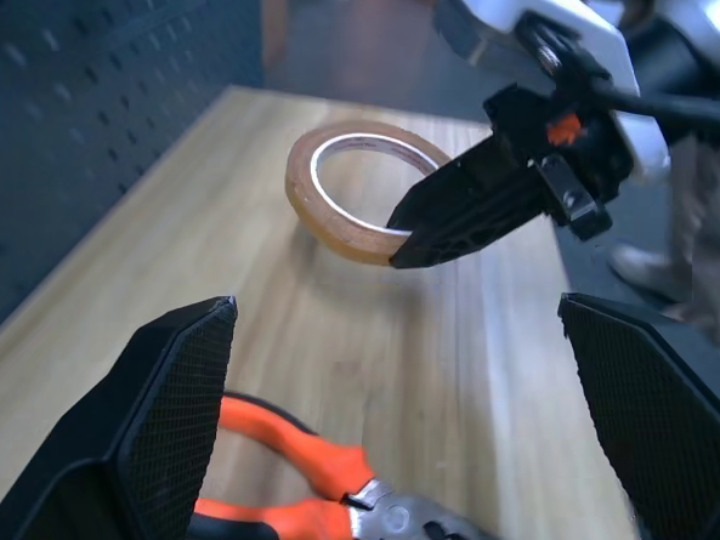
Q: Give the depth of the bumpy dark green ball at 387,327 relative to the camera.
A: bumpy dark green ball not found
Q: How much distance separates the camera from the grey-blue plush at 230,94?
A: can't see any grey-blue plush
Q: Tell me the distance between the camera and pixel 594,371.
A: about 9.1 cm
Q: Give the pixel coordinates of the pliers.
A: 302,512
